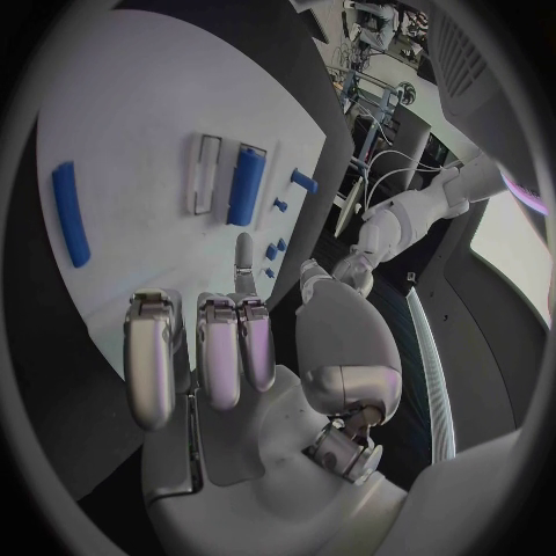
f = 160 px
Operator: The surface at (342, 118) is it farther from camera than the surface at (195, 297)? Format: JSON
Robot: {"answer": true}
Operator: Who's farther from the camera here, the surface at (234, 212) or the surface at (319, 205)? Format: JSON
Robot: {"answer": "surface at (319, 205)"}
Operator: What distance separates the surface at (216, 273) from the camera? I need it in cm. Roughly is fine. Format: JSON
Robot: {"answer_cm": 20}
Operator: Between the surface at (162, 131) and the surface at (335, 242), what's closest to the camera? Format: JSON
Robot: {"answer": "surface at (162, 131)"}
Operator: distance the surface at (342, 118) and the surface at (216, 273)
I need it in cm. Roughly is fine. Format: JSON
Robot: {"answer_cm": 41}
